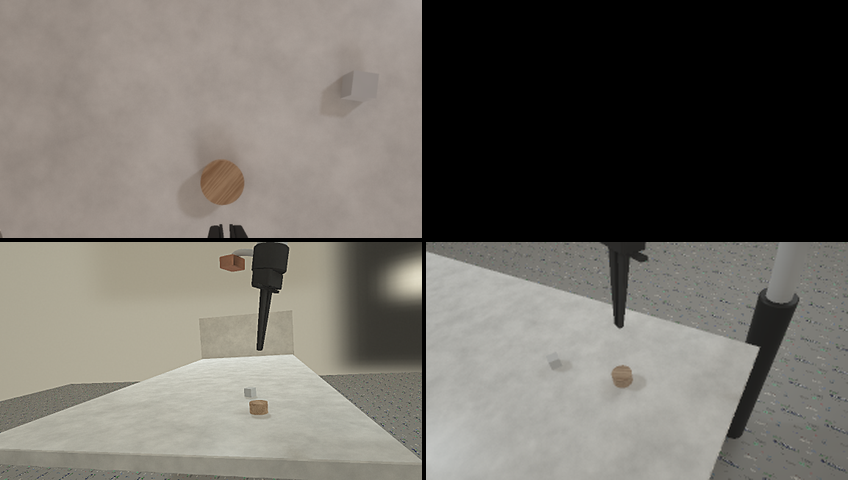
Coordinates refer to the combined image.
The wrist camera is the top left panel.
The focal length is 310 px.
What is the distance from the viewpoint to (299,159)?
1.014 feet

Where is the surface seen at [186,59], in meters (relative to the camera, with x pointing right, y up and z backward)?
(-0.024, 0.060, -0.315)

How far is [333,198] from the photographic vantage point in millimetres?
307

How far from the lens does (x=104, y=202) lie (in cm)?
30.5

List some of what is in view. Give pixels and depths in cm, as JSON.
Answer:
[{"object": "cylinder", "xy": [221, 181], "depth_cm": 28.4}]

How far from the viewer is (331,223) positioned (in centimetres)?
30.5

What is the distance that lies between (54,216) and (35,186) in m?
0.034

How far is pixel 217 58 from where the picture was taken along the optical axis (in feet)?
1.035

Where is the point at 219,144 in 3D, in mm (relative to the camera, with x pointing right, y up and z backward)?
(8, -25, -310)

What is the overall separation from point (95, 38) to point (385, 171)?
0.318m

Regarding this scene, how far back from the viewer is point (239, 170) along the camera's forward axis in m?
0.285

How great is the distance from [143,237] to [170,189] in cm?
5.3

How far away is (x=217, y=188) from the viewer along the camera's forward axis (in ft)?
0.931

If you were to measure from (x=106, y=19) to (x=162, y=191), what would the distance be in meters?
0.181

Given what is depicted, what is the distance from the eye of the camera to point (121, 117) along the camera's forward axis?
311 mm
